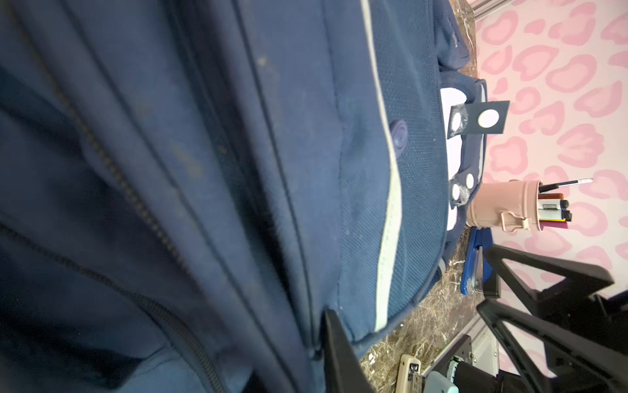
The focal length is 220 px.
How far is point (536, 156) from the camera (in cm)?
54.4
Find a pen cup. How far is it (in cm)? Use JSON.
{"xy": [502, 205], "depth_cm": 43.2}
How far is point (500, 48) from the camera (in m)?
0.585
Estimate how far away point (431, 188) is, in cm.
14.8
